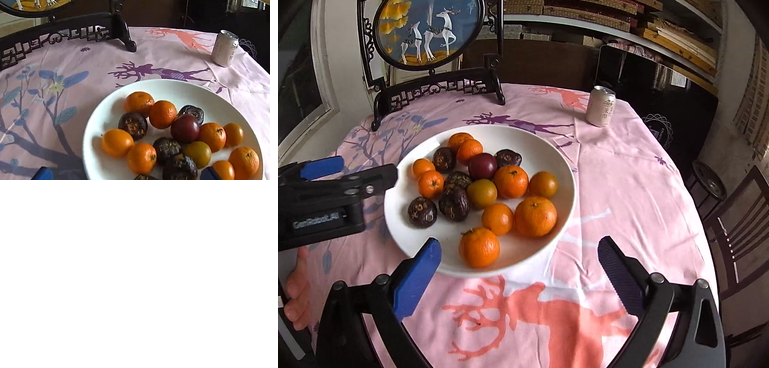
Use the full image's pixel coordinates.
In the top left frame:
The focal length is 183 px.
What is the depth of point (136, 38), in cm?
50.6
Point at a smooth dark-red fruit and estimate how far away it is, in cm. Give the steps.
Location: (184, 128)
Opposite edges: (176, 140), (196, 120)
Span in pixels = √((196 − 176)² + (140 − 120)²) = 28 px
Real span ≈ 3.7 cm
Distance = focal length × real span ÷ span in pixels = 183 × 3.7 ÷ 28 = 24.2 cm
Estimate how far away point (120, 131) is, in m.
0.221
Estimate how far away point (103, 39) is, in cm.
47.3
